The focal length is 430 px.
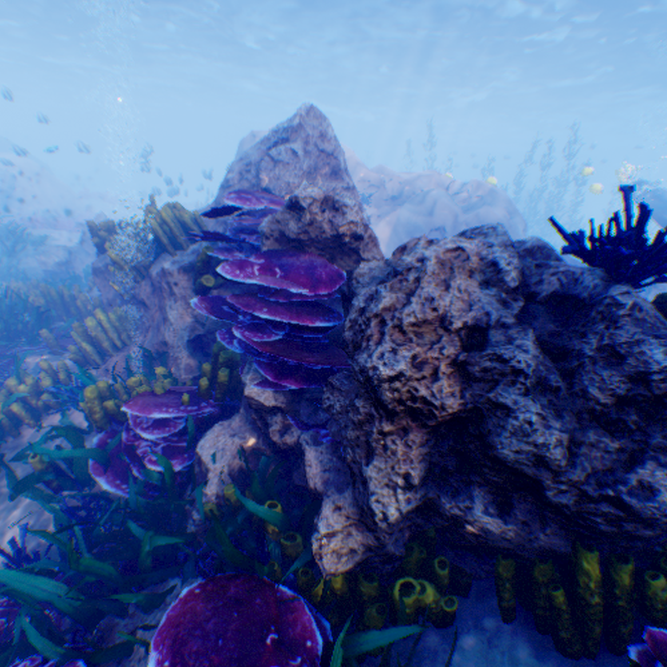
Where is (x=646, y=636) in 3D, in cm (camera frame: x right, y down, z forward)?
(146, 142, 199)

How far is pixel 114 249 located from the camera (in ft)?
20.3

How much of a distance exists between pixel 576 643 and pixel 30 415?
6.19 m

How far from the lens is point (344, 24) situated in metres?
27.3

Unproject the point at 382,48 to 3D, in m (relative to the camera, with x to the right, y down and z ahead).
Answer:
(3.33, -19.66, 31.40)

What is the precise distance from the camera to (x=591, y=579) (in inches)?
90.2

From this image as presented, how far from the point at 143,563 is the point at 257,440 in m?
1.32

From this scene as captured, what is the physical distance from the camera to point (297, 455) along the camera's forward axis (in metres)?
3.65

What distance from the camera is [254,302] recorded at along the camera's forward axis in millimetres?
3307

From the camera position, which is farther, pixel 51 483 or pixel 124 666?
pixel 51 483

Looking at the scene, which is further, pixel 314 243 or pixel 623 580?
pixel 314 243

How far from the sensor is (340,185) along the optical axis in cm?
726

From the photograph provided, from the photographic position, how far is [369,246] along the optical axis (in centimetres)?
391

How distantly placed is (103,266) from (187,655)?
703cm

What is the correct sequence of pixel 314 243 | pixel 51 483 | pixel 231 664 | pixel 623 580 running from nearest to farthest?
pixel 231 664
pixel 623 580
pixel 314 243
pixel 51 483

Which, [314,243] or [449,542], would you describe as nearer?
[449,542]

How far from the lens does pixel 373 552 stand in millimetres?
2715

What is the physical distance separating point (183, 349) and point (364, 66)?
37.7 metres

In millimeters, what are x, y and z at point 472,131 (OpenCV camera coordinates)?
(20370, -29626, 66815)

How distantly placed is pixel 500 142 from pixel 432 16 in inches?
2281

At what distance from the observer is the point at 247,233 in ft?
15.6

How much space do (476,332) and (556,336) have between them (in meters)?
0.51

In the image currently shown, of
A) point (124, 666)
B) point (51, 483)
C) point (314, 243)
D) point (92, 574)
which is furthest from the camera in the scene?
point (51, 483)
